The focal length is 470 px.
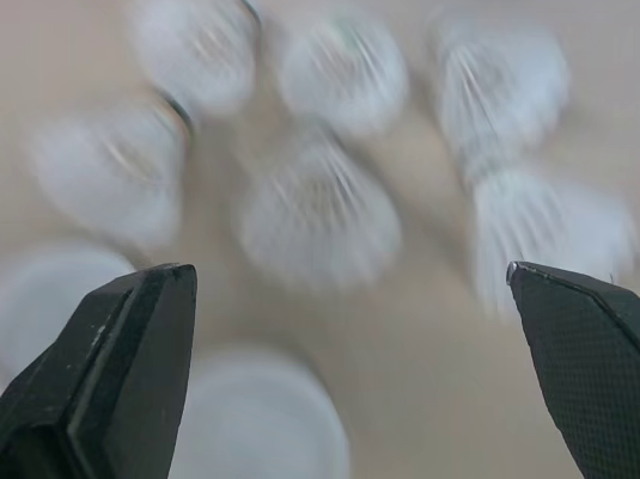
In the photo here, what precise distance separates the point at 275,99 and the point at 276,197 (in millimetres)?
56

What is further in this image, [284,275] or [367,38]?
[367,38]

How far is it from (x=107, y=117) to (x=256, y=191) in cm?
8.4

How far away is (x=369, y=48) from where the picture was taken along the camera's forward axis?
241 millimetres

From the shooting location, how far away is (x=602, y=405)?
72 mm

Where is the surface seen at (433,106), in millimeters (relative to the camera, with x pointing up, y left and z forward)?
(64, -54, 225)

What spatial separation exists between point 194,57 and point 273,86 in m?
0.046

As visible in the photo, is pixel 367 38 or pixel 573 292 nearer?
pixel 573 292

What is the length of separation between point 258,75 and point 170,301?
0.179 meters

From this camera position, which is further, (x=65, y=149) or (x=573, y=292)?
(x=65, y=149)

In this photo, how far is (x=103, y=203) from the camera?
0.648ft

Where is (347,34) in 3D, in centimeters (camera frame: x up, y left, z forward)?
(10.8, -1.4, 24.5)

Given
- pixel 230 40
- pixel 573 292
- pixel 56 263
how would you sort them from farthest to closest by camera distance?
pixel 230 40 > pixel 56 263 > pixel 573 292

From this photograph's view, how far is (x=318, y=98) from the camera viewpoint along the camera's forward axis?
8.96 inches

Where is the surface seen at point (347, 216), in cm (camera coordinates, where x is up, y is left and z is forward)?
(1.0, -1.1, 19.9)

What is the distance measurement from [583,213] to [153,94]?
0.661ft

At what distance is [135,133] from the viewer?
8.45 inches

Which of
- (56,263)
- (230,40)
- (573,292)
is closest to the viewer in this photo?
(573,292)

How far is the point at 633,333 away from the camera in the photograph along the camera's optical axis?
0.067 meters

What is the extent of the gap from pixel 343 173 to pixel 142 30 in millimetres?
138

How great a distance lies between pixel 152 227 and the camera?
0.193 m

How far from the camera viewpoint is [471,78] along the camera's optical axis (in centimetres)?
22.6

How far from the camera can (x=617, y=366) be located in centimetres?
6.8
